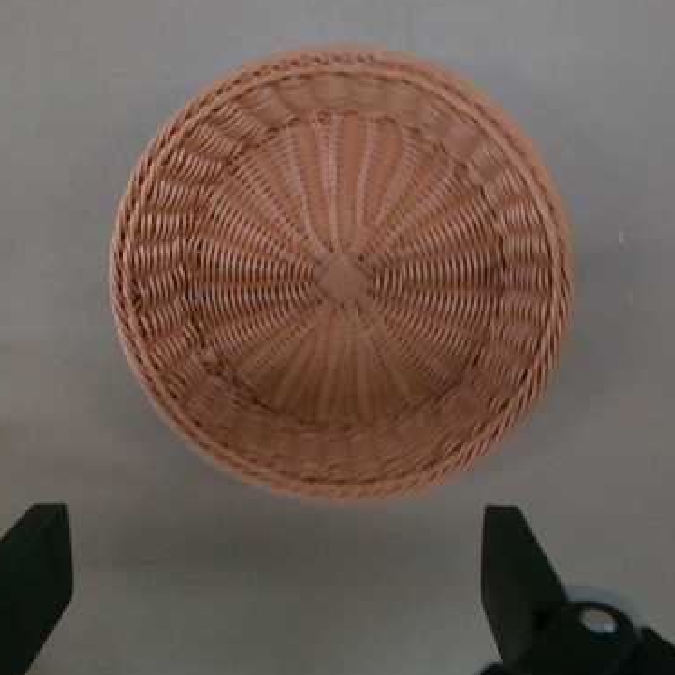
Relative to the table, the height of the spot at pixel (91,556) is 0.0 cm.
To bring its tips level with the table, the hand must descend 34.2 cm.
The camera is 49.0 cm above the table.
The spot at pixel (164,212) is 3.5 cm above the table.
